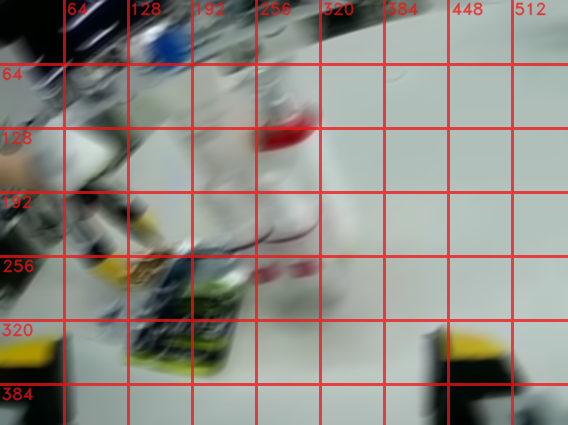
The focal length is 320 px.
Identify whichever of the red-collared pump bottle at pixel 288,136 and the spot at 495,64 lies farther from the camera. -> The spot at 495,64.
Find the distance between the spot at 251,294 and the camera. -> 27.7 centimeters.
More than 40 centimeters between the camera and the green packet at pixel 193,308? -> No.
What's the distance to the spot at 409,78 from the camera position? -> 49.3 centimeters.
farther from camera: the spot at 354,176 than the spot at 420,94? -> No.
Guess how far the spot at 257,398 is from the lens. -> 19.8 centimeters.
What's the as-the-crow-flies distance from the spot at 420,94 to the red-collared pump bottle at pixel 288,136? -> 33.9 centimeters.
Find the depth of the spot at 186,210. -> 44.4 centimeters.
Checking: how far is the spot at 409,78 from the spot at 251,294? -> 44.6 centimeters.
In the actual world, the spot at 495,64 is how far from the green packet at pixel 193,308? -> 57.9 centimeters.
